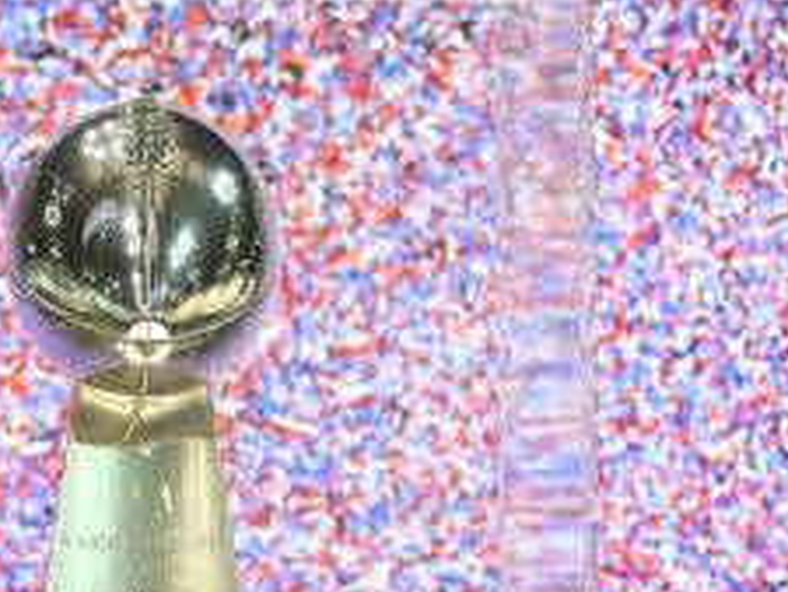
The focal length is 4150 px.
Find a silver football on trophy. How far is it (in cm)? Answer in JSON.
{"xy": [141, 243], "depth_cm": 269.9}
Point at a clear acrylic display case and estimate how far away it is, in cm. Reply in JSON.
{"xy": [355, 401], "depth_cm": 298.3}
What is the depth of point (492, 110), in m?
3.013
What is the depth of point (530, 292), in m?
2.943
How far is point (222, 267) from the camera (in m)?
2.716
